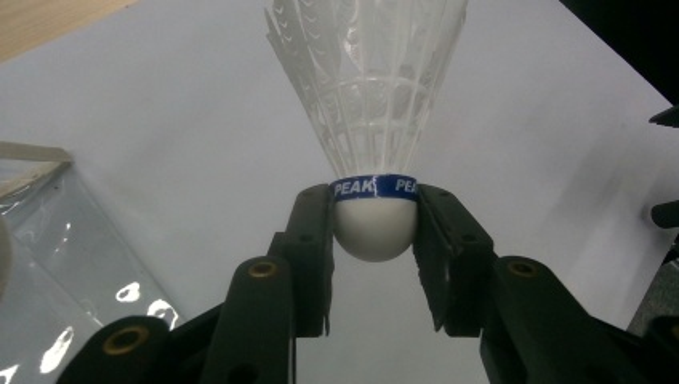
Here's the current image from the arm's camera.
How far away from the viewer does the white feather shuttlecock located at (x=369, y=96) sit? 92 mm
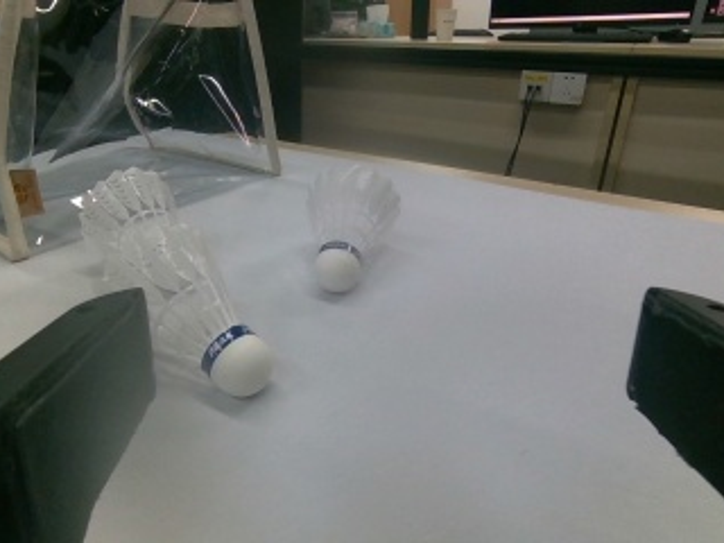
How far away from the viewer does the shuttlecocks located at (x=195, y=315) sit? 203 mm
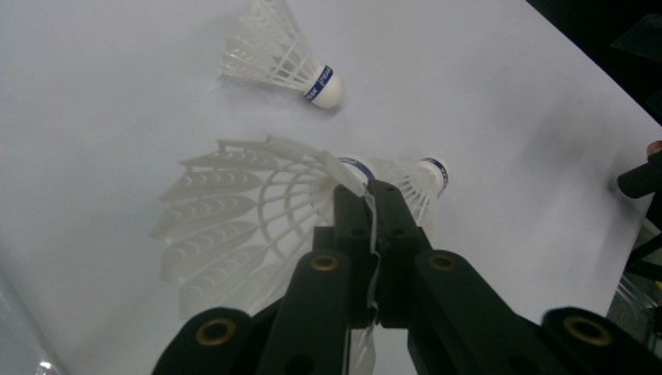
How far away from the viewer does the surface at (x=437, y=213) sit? 239 mm
